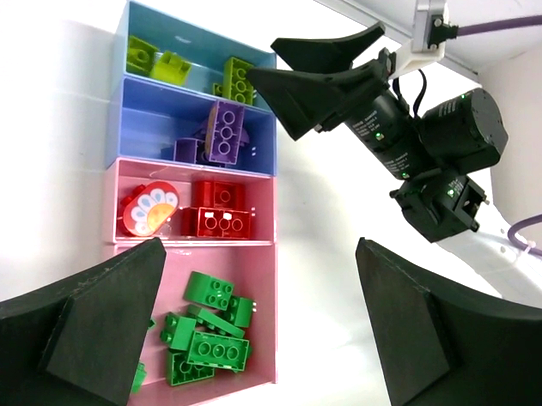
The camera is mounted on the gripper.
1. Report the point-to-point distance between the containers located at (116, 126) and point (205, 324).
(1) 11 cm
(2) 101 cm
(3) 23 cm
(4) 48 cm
3
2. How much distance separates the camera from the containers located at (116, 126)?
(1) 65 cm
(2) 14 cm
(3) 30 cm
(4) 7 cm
3
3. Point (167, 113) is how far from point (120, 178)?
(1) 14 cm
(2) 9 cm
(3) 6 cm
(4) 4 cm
2
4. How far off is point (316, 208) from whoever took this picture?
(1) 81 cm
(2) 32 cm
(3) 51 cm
3
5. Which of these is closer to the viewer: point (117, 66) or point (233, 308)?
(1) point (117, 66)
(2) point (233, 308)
1
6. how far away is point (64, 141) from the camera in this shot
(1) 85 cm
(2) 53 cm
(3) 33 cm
3
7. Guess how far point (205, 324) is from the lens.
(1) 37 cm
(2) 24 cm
1
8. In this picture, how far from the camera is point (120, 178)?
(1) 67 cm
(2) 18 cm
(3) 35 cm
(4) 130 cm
3
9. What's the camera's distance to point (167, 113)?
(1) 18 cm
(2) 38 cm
2
